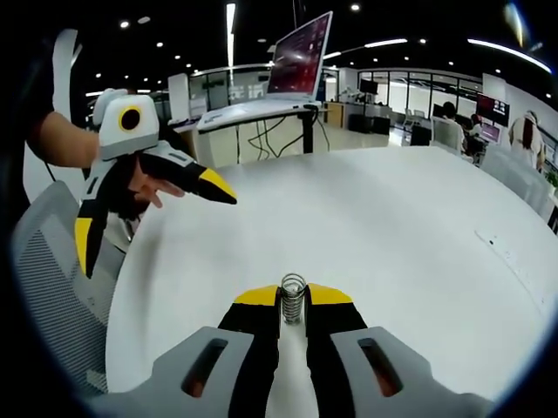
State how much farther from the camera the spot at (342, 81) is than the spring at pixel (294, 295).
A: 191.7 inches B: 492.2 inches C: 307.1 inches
A
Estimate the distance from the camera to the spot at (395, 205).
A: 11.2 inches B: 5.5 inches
A
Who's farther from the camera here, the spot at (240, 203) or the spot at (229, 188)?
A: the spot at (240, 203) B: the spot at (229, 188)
A
